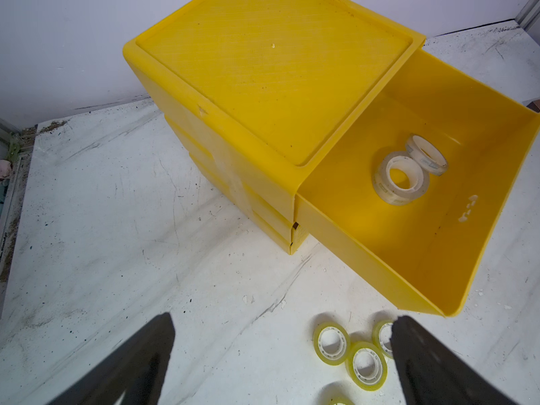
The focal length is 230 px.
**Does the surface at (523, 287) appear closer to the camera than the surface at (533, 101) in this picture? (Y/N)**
Y

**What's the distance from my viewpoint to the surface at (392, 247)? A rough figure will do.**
20 cm

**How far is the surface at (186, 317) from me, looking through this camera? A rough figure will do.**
33 cm

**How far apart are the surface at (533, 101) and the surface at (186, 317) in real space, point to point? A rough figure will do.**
72 cm

